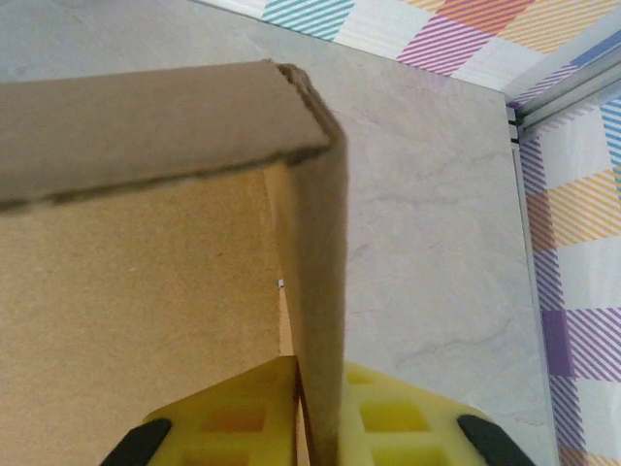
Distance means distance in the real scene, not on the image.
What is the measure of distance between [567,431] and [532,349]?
0.452 feet

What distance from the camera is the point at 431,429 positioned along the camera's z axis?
0.202 ft

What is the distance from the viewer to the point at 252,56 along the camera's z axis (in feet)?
1.325

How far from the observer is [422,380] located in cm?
39.7

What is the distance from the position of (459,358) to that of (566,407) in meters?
0.216

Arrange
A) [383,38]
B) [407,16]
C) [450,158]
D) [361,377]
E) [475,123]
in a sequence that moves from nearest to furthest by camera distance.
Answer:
1. [361,377]
2. [407,16]
3. [383,38]
4. [450,158]
5. [475,123]

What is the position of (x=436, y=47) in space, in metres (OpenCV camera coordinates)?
(0.159, -0.229, 0.464)

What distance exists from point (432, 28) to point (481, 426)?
477 mm

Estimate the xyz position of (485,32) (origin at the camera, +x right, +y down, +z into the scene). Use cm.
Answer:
(21.1, -23.7, 44.3)

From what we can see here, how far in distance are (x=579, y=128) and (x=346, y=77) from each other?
34.8 centimetres

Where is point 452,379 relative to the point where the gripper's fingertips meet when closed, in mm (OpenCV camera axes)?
(157, 122, 318)

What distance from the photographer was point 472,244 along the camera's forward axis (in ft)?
1.522

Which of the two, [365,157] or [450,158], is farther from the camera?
[450,158]

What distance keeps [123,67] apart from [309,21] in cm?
20.6

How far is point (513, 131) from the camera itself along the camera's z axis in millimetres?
566

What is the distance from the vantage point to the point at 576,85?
510 millimetres

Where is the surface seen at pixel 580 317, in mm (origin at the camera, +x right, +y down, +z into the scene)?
(366, 111, 503)

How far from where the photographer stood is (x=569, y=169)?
538 mm

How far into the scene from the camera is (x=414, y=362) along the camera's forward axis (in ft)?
1.306

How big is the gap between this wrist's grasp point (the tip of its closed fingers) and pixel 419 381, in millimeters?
345

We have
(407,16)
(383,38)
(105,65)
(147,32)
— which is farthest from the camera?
(383,38)

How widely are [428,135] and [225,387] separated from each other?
46.3 cm

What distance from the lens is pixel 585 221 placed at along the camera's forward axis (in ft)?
1.677

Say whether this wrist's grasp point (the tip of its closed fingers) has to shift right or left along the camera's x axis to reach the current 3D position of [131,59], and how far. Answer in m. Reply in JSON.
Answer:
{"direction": "left", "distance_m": 0.166}

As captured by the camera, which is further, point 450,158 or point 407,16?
point 450,158

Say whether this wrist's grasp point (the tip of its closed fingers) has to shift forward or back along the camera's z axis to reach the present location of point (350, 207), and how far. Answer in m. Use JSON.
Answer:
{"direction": "forward", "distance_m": 0.318}

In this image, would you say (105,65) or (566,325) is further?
(566,325)
